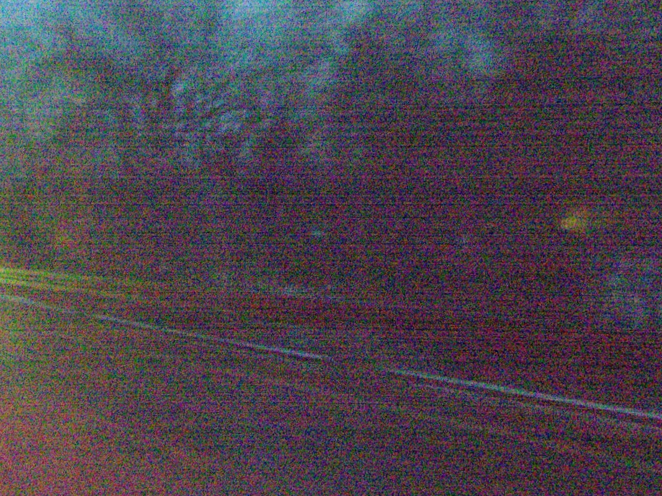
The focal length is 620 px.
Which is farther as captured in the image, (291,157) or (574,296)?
(291,157)

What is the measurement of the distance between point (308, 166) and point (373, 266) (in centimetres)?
1534

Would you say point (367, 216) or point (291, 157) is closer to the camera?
point (367, 216)

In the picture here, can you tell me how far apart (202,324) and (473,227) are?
42.8 feet

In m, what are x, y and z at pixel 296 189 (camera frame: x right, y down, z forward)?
(-1.93, -3.21, 34.58)

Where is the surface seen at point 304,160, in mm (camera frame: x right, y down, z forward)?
(-1642, -5298, 38642)

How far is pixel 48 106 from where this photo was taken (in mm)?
37869

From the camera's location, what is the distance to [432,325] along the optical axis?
112ft

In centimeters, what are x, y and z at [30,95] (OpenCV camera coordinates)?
(-2125, -1048, 4118)

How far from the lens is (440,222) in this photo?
104 ft

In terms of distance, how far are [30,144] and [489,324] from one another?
39244 millimetres

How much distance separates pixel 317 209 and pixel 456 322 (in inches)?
485

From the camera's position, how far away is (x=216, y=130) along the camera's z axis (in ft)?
187

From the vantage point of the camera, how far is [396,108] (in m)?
31.5

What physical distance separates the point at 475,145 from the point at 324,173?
51.1 feet

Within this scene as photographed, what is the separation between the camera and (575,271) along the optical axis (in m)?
31.5

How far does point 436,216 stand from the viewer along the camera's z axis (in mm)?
31629

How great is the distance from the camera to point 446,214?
27.9 meters

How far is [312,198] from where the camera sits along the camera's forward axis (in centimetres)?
3492

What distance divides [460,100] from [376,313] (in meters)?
18.2

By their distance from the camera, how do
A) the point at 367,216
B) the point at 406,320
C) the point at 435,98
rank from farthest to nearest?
the point at 435,98 → the point at 367,216 → the point at 406,320

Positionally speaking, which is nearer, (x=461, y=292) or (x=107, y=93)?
(x=461, y=292)

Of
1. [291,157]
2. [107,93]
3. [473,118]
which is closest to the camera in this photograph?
[473,118]
